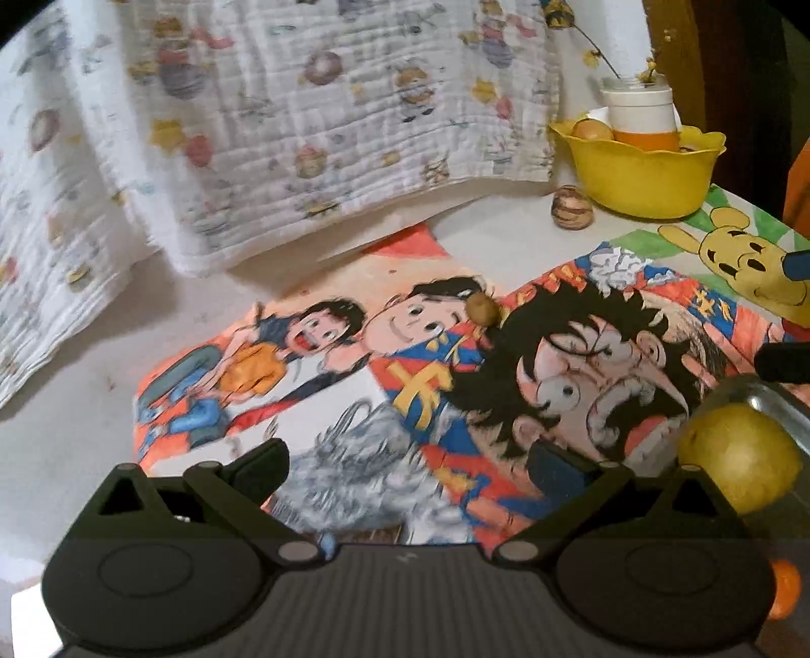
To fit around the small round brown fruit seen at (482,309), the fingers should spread 3.0 cm.
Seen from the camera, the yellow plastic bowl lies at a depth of 31.2 cm.
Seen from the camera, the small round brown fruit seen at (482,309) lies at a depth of 27.4 cm.
